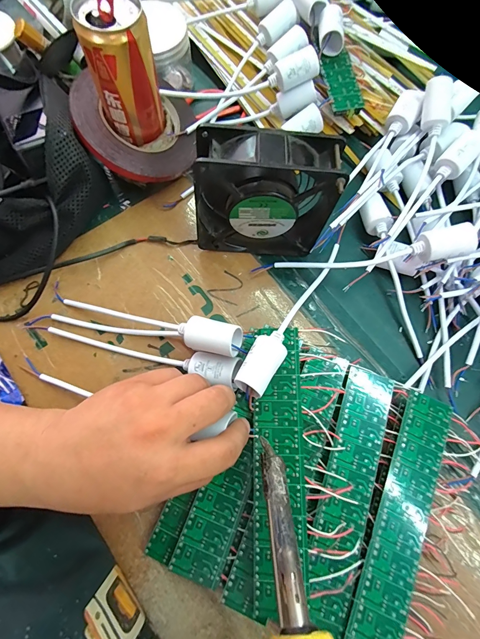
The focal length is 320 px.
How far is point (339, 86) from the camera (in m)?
0.367
